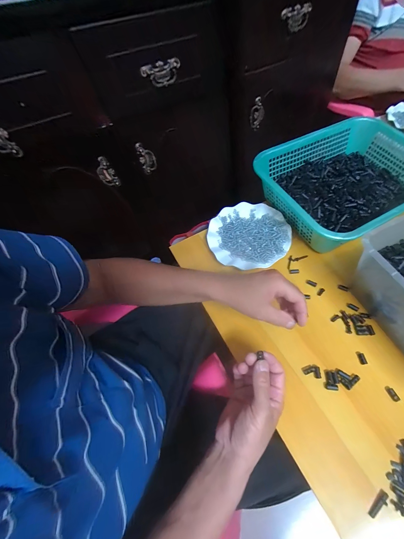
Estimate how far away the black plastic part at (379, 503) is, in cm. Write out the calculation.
Endpoints: (386, 492), (371, 518)
True size ≈ 3.9 cm
Size in the image = √((386 - 371)² + (518 - 492)²) = 30 px
Focal length ≈ 230 px
Depth = focal length × true size / size in the image = 230 × 3.9 / 30 = 29.9 cm
